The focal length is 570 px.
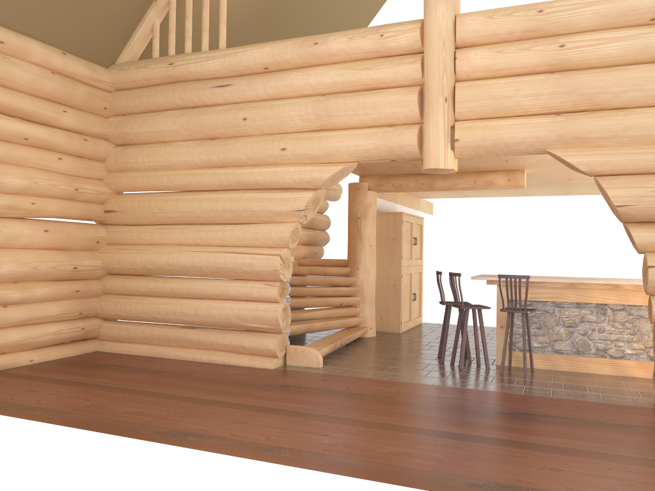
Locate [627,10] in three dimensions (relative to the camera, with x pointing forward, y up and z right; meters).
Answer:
(6.11, 2.53, 3.23)

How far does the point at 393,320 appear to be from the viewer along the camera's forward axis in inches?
445

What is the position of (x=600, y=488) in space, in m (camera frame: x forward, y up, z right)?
(3.84, -1.65, 1.85)

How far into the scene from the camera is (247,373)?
7.29 m

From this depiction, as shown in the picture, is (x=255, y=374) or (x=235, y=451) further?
(x=255, y=374)

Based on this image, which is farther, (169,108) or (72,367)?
(169,108)

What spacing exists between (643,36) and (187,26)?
6.09 m

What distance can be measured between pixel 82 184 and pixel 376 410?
5.53 meters

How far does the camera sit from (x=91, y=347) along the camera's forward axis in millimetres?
8644

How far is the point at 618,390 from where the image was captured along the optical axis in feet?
21.8

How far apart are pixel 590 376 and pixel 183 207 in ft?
19.8

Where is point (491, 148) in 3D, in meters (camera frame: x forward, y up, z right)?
(6.63, 1.14, 1.92)

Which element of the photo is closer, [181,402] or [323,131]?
[181,402]

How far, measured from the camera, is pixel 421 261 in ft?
41.9

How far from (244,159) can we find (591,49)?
4.50 m

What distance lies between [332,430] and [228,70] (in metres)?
5.36

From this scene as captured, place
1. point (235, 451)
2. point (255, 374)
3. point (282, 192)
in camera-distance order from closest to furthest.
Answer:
point (235, 451)
point (255, 374)
point (282, 192)

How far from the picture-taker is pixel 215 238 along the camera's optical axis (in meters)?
8.13

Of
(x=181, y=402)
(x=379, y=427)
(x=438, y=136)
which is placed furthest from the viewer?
(x=438, y=136)

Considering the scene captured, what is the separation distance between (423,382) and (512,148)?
9.81ft

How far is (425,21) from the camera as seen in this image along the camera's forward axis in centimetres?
685

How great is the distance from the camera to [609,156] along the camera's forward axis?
241 inches

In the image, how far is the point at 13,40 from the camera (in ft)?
23.8
